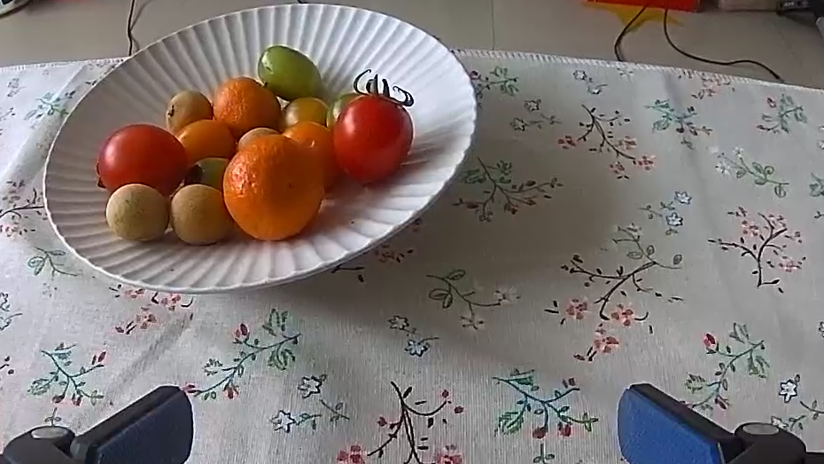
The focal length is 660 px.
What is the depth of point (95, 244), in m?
0.258
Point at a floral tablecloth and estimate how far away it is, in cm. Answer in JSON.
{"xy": [721, 256], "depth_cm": 29.5}
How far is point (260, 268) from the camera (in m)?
0.245
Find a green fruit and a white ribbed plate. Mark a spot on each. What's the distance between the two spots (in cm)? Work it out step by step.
Green fruit: pixel (288, 72), depth ≈ 32.9 cm
White ribbed plate: pixel (410, 61), depth ≈ 33.5 cm
Difference across the image ≈ 6.3 cm
Depth difference = 33.5 − 32.9 = 0.6 cm
Distance = √(difference across the image² + depth difference²) = √(6.3² + 0.6²) = 6.3 cm
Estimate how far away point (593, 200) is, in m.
0.324
